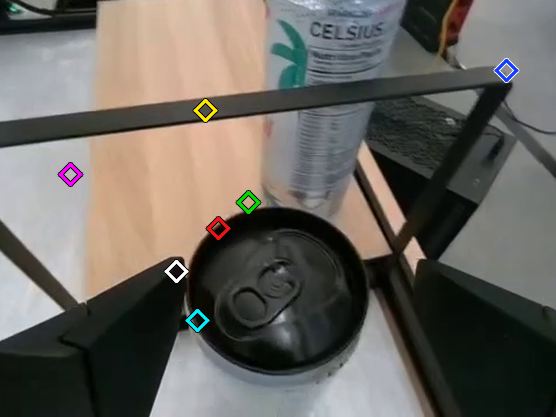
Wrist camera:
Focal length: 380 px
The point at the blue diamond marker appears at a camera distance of 2.053 metres.
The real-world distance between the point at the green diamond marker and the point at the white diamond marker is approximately 0.184 metres.
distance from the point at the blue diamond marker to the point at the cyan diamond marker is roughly 2.462 metres
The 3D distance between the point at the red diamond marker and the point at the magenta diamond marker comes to 0.284 metres.
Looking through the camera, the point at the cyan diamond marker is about 0.079 metres away.
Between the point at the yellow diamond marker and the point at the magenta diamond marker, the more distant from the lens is the point at the magenta diamond marker.
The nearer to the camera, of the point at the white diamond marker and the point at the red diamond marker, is the point at the white diamond marker.
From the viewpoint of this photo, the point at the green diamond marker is 0.270 metres away.
